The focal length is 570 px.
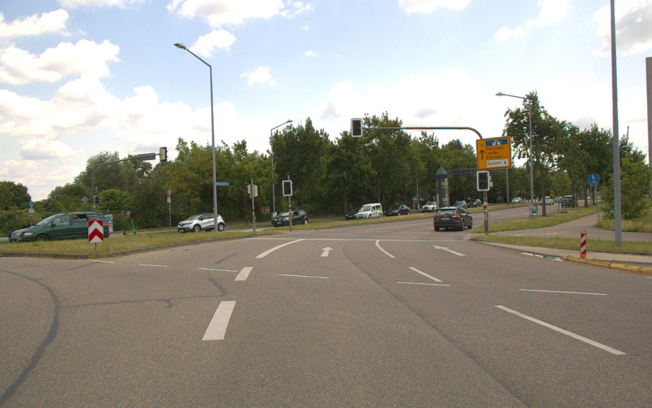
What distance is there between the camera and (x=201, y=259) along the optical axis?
1822cm

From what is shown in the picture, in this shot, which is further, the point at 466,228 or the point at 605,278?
the point at 466,228

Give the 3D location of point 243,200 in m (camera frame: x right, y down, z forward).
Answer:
(-9.18, -0.40, 63.90)

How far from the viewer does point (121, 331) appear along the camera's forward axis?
7.42 m

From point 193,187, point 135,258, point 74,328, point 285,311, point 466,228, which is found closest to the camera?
point 74,328

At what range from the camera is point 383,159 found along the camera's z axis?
7816cm

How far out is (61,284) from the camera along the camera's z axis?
12606 mm

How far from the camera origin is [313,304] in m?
8.97

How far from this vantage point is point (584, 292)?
31.7 feet

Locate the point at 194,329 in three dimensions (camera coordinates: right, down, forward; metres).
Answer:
(-1.66, 1.51, 7.26)

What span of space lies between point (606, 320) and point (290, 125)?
57.4 meters

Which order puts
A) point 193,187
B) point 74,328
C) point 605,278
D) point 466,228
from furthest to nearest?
point 193,187
point 466,228
point 605,278
point 74,328

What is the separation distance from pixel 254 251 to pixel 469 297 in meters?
12.6

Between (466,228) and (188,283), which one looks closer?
(188,283)

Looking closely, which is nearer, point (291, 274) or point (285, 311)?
point (285, 311)

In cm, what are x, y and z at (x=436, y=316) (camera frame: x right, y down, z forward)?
(153, 148, 793)

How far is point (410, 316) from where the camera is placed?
7.94 m

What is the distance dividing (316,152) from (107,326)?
187 ft

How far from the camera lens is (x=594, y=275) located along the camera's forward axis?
11.8m

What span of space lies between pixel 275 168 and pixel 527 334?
166 ft

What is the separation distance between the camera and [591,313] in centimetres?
776

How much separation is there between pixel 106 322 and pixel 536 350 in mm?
5602

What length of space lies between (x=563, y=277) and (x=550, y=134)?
41.9 metres
